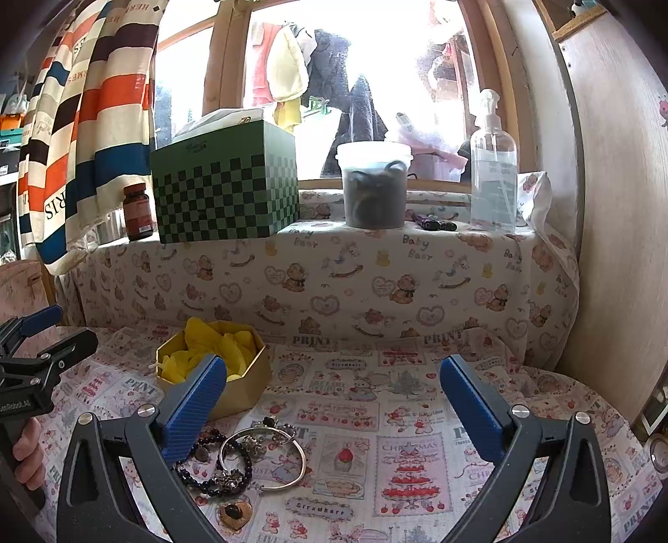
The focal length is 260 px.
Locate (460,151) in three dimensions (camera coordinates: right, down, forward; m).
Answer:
(0.298, -0.306, 0.493)

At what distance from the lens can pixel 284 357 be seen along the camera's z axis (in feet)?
0.95

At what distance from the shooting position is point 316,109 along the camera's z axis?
0.66 metres

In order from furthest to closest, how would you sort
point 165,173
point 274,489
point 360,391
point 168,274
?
point 168,274 > point 165,173 > point 360,391 > point 274,489

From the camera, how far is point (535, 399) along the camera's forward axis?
0.20 metres

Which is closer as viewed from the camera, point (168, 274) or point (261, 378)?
point (261, 378)

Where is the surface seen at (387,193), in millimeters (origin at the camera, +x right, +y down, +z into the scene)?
(63, -104, 285)

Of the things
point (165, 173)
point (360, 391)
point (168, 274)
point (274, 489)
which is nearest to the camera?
point (274, 489)

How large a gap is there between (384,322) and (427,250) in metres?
0.10

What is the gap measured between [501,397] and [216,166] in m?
0.31

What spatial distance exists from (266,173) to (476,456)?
32.9cm

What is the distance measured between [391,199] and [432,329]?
0.17 m

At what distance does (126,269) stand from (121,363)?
0.19 m

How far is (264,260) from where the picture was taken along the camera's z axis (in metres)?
0.31

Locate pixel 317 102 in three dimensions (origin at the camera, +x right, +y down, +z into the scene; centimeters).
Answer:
(-5.3, -56.1, 65.6)

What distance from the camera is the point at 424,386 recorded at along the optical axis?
0.753 feet

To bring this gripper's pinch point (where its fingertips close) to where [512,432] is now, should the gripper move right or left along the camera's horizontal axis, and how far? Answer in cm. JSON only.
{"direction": "right", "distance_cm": 5.2}

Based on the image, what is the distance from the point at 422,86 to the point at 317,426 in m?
1.13

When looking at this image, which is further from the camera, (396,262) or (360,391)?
(396,262)

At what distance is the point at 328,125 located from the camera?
701mm

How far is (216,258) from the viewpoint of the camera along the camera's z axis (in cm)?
31.8

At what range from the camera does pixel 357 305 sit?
0.31 metres

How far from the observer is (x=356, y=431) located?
187 mm

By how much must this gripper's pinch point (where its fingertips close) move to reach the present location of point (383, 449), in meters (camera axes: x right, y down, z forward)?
(0.037, 0.095, 0.039)

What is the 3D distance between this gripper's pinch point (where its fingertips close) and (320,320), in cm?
20.2

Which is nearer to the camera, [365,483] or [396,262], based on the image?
[365,483]

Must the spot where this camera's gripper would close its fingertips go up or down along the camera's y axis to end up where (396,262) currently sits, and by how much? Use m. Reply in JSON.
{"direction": "up", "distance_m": 0.059}
